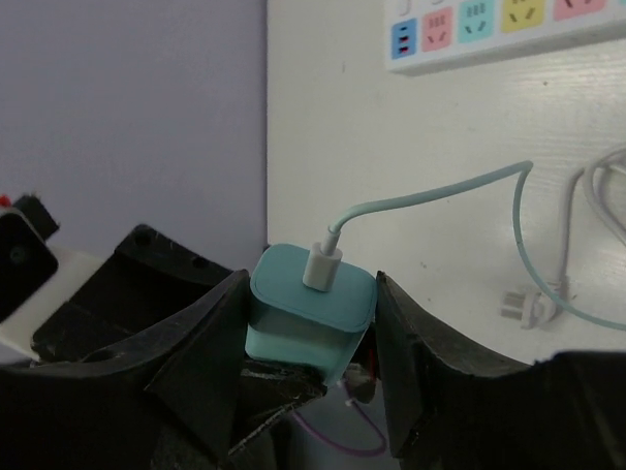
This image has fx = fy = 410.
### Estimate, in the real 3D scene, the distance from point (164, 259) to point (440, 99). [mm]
about 336mm

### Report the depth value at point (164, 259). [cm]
about 20.4cm

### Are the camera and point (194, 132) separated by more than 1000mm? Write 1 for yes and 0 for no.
0

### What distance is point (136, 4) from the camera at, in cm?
about 59.9cm

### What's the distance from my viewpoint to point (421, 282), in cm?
about 47.9cm

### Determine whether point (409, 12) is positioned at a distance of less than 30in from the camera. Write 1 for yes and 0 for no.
1

